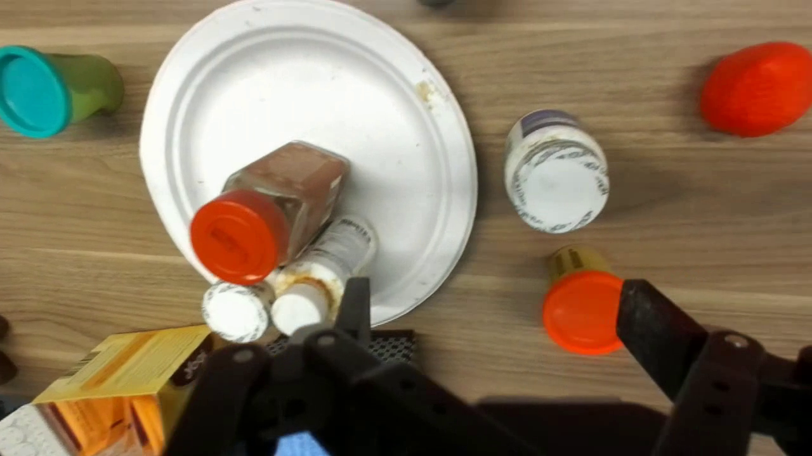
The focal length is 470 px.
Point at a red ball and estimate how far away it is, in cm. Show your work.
Pixel: (758, 89)
Opposite edges: (755, 45), (755, 137)
Size in the image = 137 - 45 = 92 px
True size ≈ 4.2 cm
Distance from the camera = focal length * true size / size in the image = 470 * 4.2 / 92 = 21.5 cm
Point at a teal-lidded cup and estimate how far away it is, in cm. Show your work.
Pixel: (63, 91)
Opposite edges: (62, 54), (62, 131)
Size in the image = 131 - 54 = 77 px
True size ≈ 4.4 cm
Distance from the camera = focal length * true size / size in the image = 470 * 4.4 / 77 = 26.9 cm
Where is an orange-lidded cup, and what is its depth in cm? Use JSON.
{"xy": [582, 310], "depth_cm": 25.4}
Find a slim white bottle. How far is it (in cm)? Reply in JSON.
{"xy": [336, 253], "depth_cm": 26.6}
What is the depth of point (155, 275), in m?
0.371
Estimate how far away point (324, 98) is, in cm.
28.7
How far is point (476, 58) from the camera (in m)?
0.264
